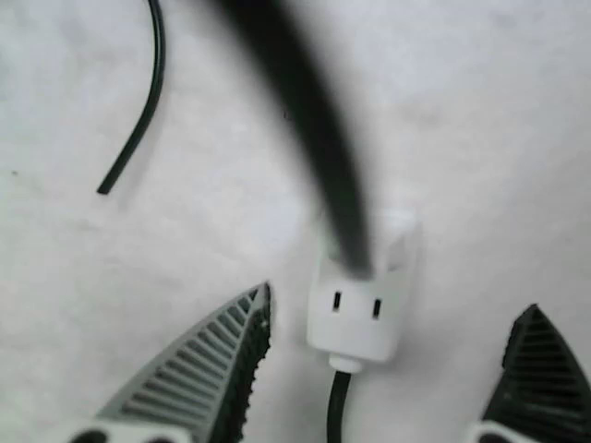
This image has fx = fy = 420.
Question: Straight-line distance, the spot at (501, 72) to the spot at (254, 140)? I need it in cm. Leave out the unit.
Answer: 7.7

Question: Report the depth value at the spot at (501, 72). I need it in cm. Leave out the unit.
Answer: 12.4

Question: Any idea how far the spot at (122, 164) is from the spot at (124, 378)? I need it in cm. Leave out the unit.
Answer: 8.1

Question: Which of the spot at (124, 378) and the spot at (337, 257) is at the greater distance from the camera?
Answer: spot at (124, 378)

Question: Distance of the spot at (337, 257) relative to the spot at (152, 202)? I need it in cm. Leave out the unit.
Answer: 6.5

Question: Quick one: depth of the spot at (102, 196)? I need it in cm. Leave out the unit.
Answer: 14.5

Question: At what distance from the camera does the spot at (152, 202) appear? I need it in cm. Leave out the unit.
Answer: 14.3

